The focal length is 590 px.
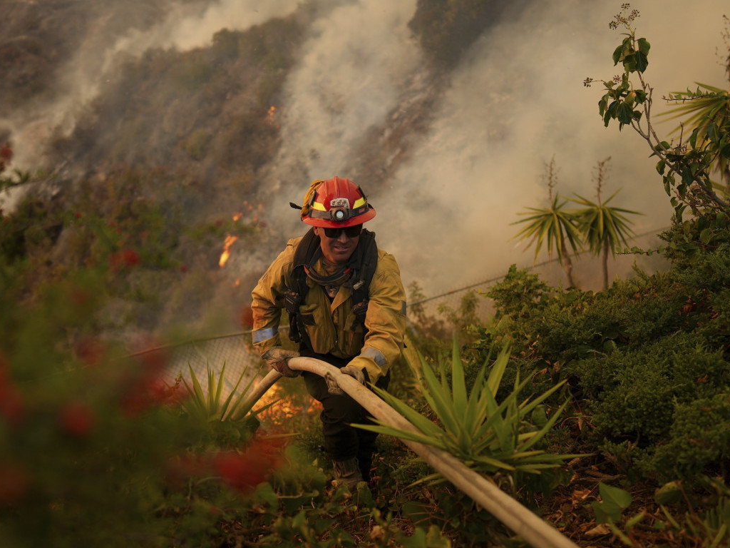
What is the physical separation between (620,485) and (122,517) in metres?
2.35

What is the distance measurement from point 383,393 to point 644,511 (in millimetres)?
1128

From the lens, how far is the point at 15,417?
3.87ft

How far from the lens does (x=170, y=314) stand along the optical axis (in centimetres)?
1339

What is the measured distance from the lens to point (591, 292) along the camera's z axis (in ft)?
15.3

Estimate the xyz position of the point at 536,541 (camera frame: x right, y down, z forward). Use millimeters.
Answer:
(510, 799, 1789)

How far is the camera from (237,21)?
48.1 ft

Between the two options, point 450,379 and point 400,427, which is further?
point 450,379

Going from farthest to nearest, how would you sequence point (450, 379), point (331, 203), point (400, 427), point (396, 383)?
point (396, 383) → point (450, 379) → point (331, 203) → point (400, 427)

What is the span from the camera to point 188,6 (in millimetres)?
14910

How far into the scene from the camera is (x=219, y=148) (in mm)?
14311

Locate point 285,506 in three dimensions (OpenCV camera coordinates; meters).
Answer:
(-0.36, 1.03, 2.62)

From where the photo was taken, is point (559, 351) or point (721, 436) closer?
point (721, 436)

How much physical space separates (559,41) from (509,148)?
7.03 ft

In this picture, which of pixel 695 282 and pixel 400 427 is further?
pixel 695 282

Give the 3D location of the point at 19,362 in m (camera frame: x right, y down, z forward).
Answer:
(-0.76, 0.19, 1.26)

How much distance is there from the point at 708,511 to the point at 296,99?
1306 centimetres

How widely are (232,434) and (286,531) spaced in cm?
45

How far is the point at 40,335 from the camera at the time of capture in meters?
1.32

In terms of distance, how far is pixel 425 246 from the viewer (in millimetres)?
11845

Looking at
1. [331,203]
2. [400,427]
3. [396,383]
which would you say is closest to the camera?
[400,427]

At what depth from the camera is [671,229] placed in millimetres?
4519

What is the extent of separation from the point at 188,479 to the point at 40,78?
53.0 feet
